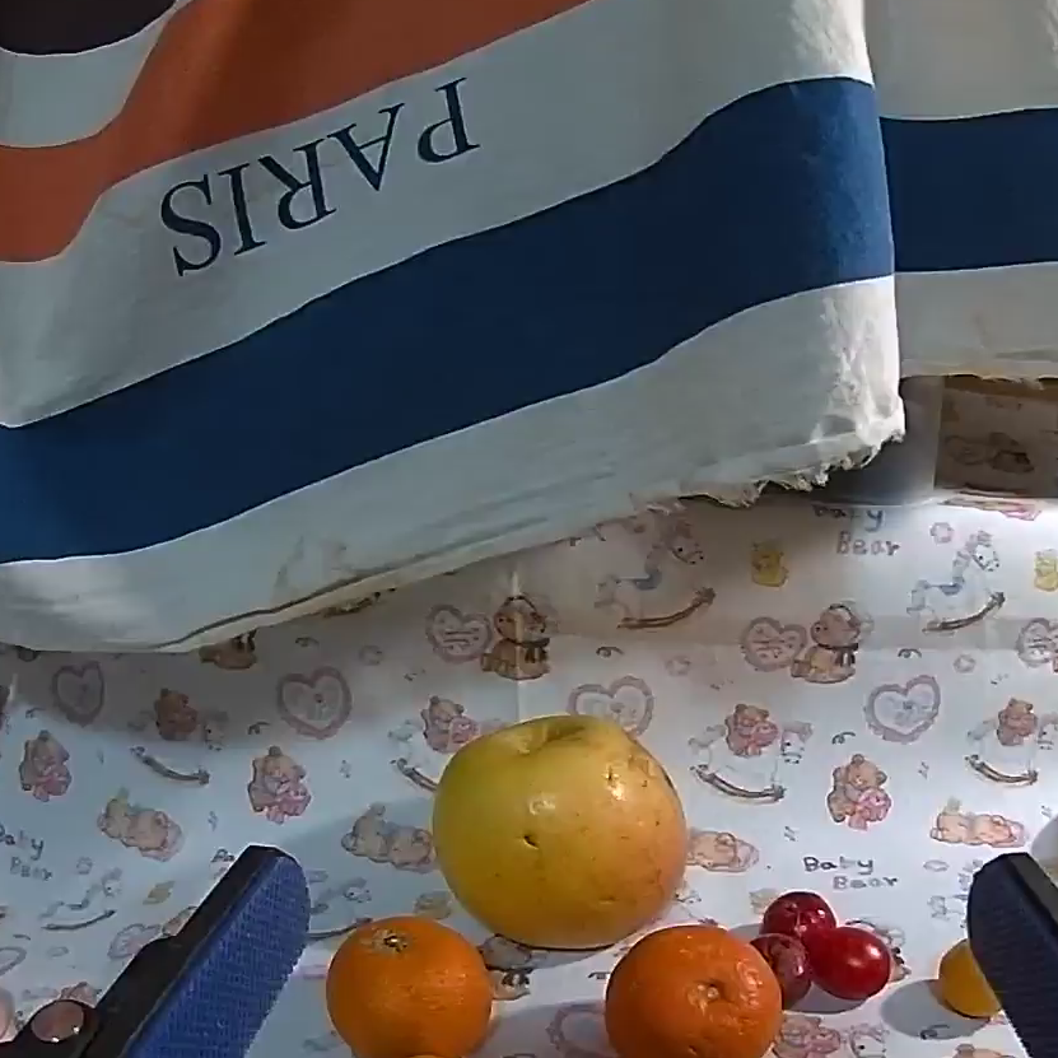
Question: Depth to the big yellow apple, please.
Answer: Around 24.0cm.

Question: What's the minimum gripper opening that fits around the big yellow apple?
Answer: Around 8.6cm.

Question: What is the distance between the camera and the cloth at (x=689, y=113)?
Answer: Around 20.0cm.

